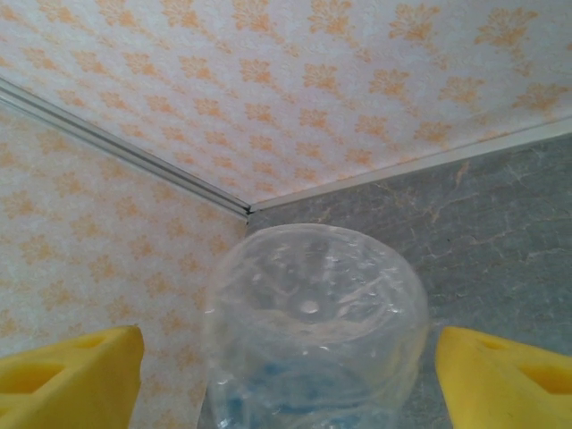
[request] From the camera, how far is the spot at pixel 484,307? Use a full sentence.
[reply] Looking through the camera, the spot at pixel 484,307 is about 0.425 metres away.
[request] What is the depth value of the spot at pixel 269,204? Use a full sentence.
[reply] The spot at pixel 269,204 has a depth from the camera of 0.892 metres.
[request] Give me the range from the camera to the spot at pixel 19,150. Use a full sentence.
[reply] The spot at pixel 19,150 sits 0.669 metres from the camera.
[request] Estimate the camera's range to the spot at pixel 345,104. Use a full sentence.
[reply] The spot at pixel 345,104 is at a depth of 0.529 metres.
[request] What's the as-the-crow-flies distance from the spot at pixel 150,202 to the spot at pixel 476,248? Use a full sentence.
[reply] From the spot at pixel 150,202 to the spot at pixel 476,248 it is 0.687 metres.
